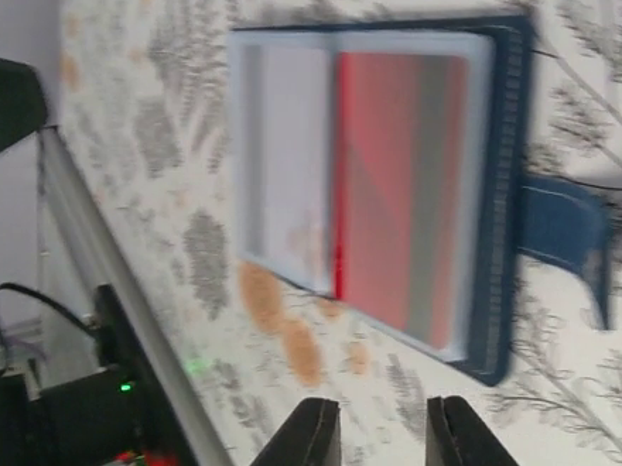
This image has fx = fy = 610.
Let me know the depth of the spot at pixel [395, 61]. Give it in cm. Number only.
17.4
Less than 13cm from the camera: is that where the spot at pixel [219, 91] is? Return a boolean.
false
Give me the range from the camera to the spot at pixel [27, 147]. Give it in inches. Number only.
25.2
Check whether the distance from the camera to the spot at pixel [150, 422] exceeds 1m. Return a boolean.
false
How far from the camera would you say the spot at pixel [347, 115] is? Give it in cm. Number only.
19.6
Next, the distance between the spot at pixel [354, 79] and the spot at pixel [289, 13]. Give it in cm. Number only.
6.4
